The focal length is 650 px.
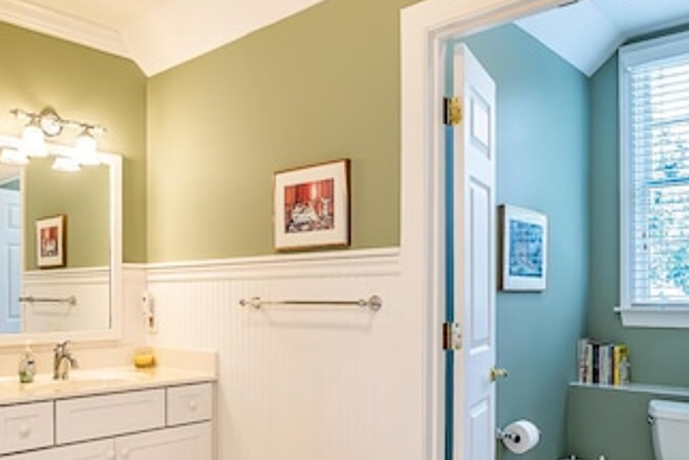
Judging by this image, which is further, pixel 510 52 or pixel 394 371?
pixel 510 52

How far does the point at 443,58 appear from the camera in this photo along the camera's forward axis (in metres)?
2.25

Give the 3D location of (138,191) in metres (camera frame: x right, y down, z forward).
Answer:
(-1.03, -0.18, 3.17)

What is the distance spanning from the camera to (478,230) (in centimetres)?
242

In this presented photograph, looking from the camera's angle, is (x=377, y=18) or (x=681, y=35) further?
(x=681, y=35)

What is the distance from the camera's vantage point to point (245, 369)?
266 cm

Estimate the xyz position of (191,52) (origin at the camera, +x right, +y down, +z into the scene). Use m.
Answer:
(-0.71, -0.80, 3.01)

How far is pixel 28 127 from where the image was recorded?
8.89ft

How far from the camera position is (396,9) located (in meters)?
2.30

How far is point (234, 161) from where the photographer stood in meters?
2.80

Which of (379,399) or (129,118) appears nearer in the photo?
(379,399)

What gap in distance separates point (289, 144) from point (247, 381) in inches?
38.9

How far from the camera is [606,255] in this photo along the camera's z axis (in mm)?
3712

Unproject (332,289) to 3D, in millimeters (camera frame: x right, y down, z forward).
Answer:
(-50, 226, 2389)

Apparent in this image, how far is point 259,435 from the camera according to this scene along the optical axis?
102 inches

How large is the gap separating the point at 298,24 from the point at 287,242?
0.84 meters

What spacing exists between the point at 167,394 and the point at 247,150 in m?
1.07

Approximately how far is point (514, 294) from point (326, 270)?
112 centimetres

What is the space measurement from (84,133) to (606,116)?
277 cm

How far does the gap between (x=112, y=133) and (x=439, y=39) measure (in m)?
1.66

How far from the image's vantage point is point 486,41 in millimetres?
2983
